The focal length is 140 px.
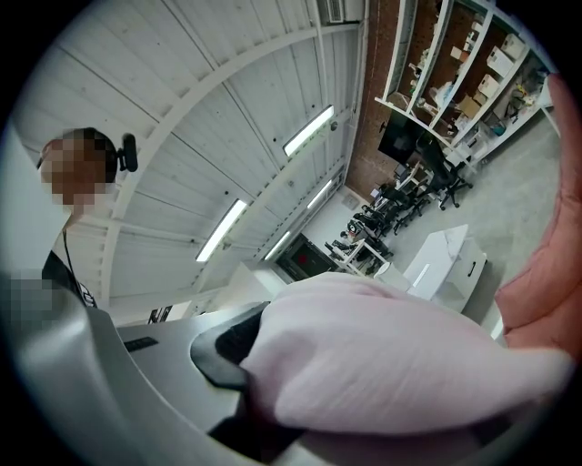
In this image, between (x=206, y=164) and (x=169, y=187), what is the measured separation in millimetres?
581

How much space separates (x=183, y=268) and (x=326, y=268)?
4397 mm

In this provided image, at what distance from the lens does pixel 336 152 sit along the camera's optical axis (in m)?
4.19

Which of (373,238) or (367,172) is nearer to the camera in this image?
(373,238)

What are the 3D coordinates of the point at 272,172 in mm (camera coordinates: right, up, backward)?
(-459, 1296, -2748)

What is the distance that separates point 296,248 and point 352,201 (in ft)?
9.23

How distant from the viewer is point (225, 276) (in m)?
3.98

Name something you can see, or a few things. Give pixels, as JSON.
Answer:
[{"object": "cloth", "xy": [390, 364]}]

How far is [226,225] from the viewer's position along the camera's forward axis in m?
2.07

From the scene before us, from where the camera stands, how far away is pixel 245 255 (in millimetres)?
4316

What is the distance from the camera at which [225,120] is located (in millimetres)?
1340

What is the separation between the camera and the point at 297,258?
525.7 cm

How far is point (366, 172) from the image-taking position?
455.1 centimetres

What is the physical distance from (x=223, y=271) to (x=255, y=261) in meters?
1.28

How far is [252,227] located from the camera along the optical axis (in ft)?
11.66

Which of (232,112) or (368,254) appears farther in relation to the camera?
(368,254)

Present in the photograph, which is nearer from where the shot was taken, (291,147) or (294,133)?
(291,147)

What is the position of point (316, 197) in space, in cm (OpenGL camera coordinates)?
(75.0, 126.4, -460.9)
